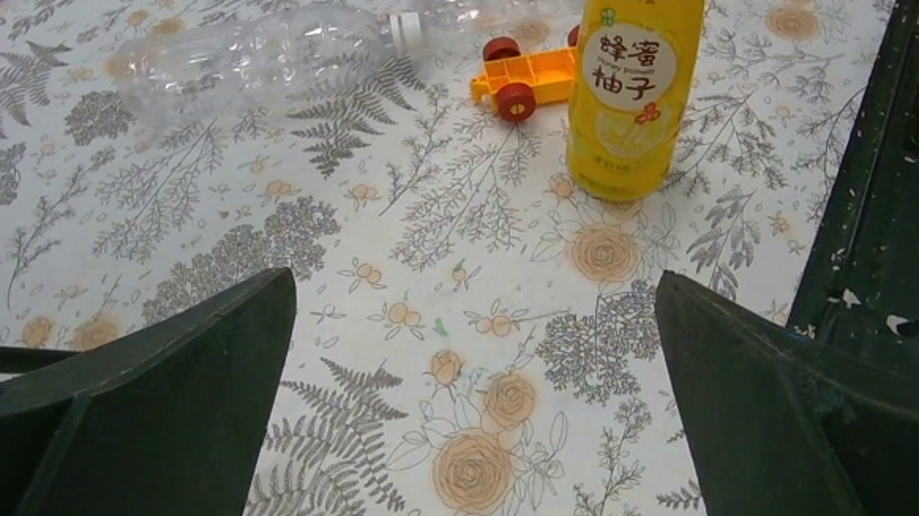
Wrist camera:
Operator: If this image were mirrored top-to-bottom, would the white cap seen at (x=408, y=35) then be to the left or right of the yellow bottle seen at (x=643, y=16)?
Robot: left
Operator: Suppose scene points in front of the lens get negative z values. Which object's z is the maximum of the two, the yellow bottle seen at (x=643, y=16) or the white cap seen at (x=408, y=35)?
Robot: the yellow bottle
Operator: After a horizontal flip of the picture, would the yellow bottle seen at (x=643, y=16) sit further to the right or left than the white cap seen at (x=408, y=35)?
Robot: left
